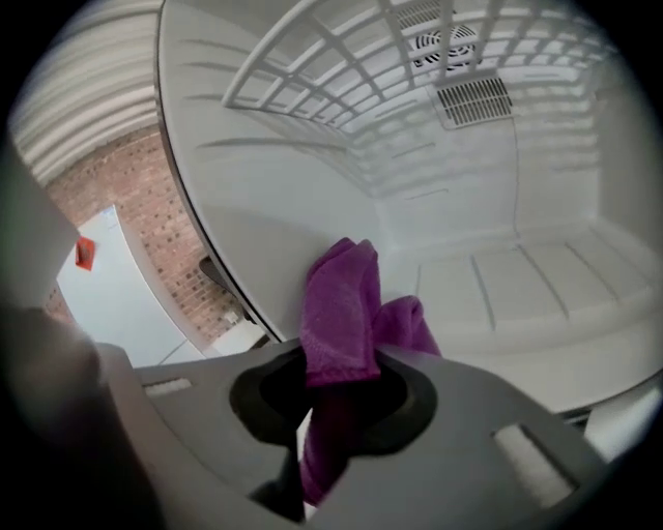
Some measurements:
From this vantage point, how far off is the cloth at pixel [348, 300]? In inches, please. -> 3.6 inches
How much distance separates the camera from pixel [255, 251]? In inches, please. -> 3.2 inches
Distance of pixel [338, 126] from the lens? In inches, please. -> 6.5 inches
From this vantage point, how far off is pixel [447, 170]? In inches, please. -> 6.1 inches
